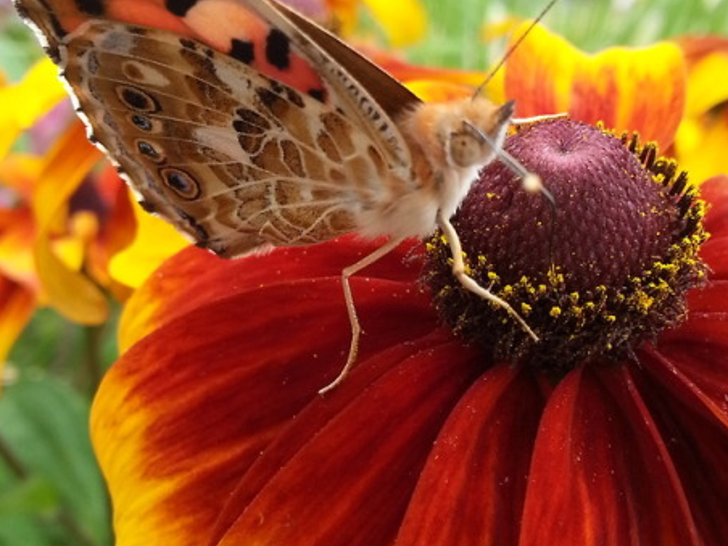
How far does the camera sit from the flower center disc seen at (574, 248), in m? Number only. 0.108
What is the depth value of point (348, 248), in m? Number only. 0.124
Report the depth value at the dark red petal seen at (224, 400). I need it in m. Number only. 0.107
What's the distance to point (318, 327) from the camera position, in m? Number only. 0.111
Estimate the true distance between the flower center disc seen at (574, 248) and the dark red petal seen at (224, 400). I need it in m. Number only. 0.027
